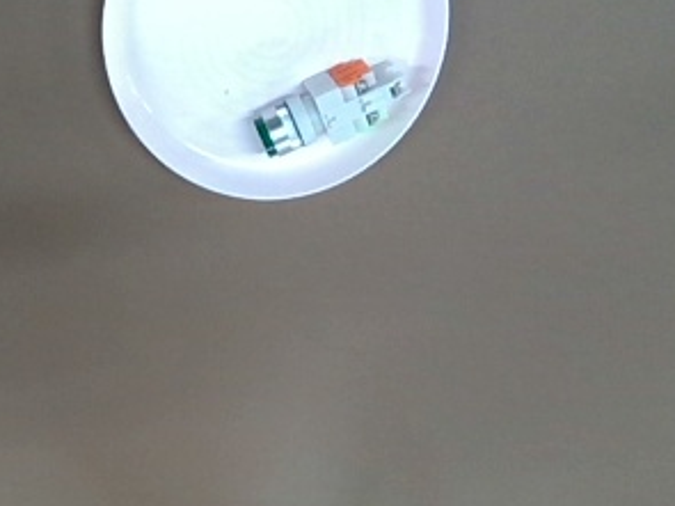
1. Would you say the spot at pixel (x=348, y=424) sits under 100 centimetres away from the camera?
Yes.
